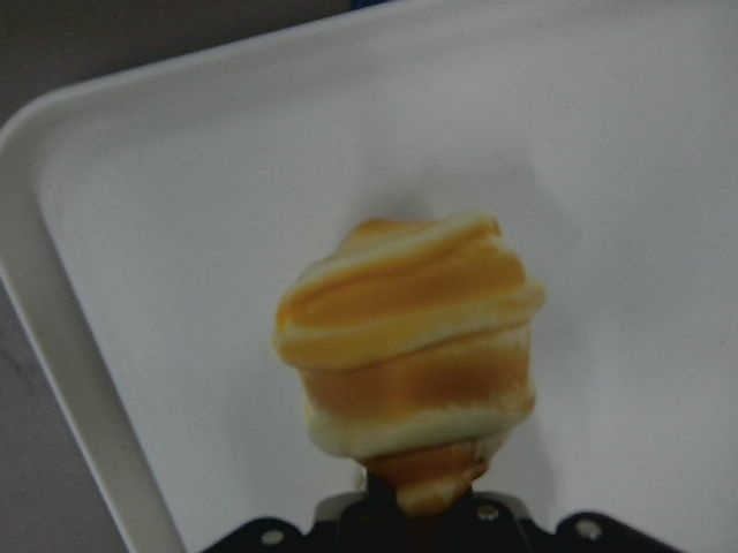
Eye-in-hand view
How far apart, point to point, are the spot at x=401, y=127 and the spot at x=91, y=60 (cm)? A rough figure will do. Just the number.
8
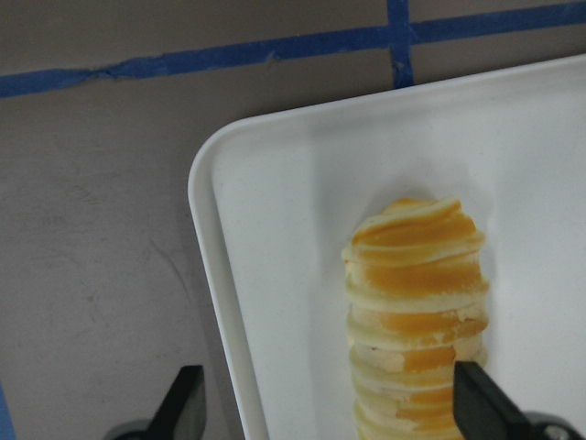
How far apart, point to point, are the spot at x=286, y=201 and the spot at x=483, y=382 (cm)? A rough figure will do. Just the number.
12
